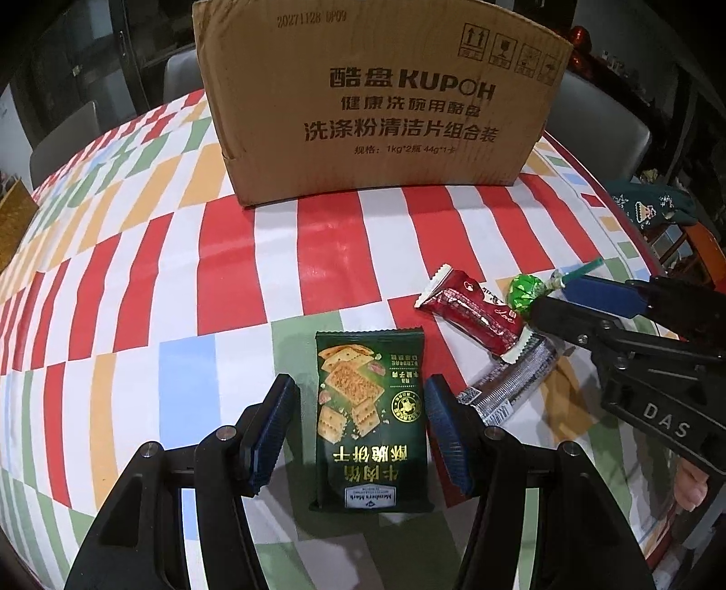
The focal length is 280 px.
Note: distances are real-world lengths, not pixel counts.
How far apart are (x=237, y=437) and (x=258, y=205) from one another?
159 mm

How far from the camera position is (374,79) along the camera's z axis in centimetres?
11.2

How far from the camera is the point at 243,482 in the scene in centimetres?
6.2

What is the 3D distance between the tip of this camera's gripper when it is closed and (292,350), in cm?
3.6

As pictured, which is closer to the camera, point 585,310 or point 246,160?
point 585,310

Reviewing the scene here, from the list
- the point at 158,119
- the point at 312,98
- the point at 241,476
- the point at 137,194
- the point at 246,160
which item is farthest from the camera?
the point at 158,119

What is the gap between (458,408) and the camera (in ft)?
0.294

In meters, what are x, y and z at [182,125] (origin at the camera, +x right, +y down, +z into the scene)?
(-0.252, -0.261, 0.272)

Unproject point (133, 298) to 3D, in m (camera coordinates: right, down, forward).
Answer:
(-0.153, -0.007, 0.143)

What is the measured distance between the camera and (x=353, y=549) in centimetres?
9.0

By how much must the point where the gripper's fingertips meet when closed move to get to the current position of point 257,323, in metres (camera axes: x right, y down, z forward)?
(-0.053, -0.027, 0.009)

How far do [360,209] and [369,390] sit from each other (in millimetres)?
120

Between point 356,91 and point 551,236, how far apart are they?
0.179 meters

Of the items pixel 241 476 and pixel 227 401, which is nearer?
pixel 241 476

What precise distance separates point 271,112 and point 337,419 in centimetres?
15.7

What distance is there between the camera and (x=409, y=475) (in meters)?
0.098

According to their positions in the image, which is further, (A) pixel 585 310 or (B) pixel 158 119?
(B) pixel 158 119

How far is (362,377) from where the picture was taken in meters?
0.117

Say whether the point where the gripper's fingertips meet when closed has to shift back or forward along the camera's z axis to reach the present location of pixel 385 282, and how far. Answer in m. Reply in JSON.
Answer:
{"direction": "forward", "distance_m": 0.023}

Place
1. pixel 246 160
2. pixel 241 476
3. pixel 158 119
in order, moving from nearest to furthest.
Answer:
pixel 241 476 < pixel 246 160 < pixel 158 119

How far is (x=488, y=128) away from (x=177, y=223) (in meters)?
0.238

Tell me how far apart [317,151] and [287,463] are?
0.170 meters

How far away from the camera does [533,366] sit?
4.62 inches

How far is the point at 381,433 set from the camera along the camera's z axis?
10.6cm

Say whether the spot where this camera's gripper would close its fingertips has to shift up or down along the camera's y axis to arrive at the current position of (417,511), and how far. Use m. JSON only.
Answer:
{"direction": "down", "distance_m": 0.053}

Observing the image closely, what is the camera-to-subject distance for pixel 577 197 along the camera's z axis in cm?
21.8

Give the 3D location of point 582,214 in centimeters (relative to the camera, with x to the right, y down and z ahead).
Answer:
(22.5, -9.6, 20.4)
